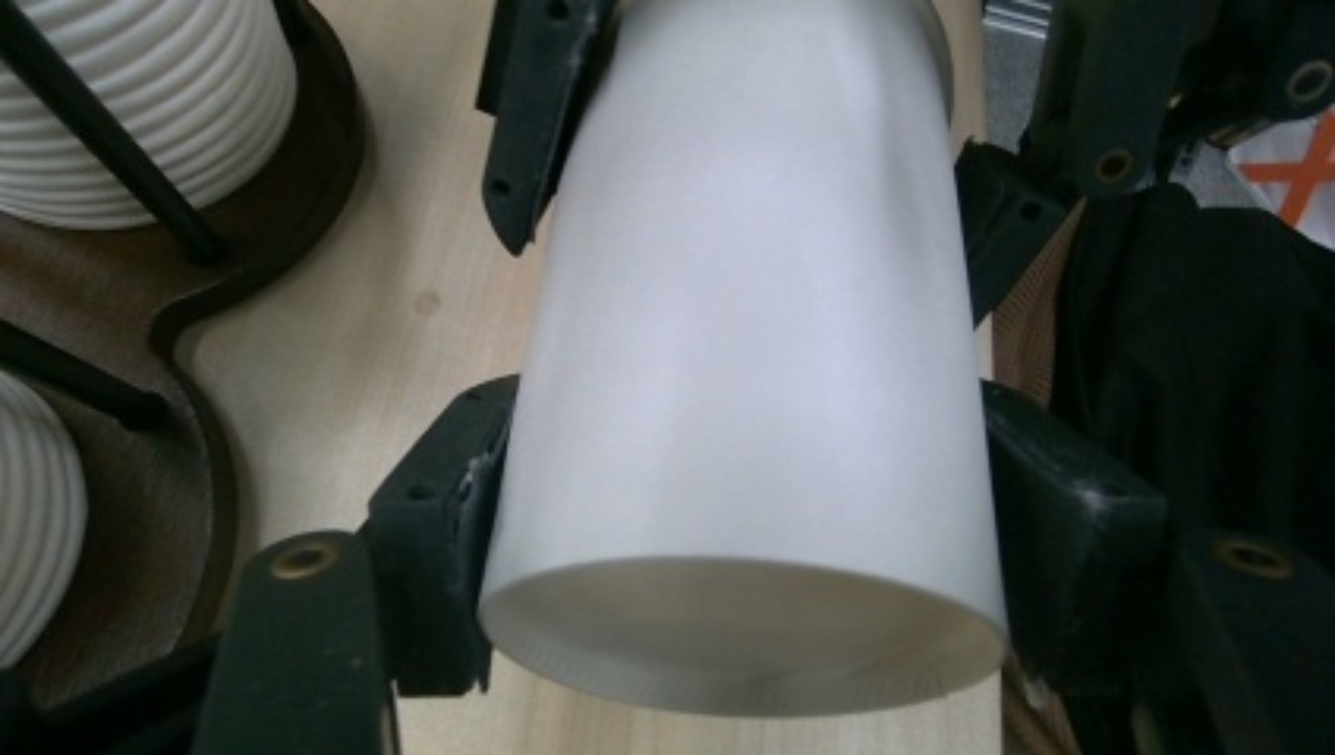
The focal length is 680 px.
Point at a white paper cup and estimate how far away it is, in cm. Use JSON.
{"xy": [744, 570], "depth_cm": 5.4}
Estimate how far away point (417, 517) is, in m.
0.065
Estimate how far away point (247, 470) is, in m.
0.145
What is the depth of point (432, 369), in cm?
15.9
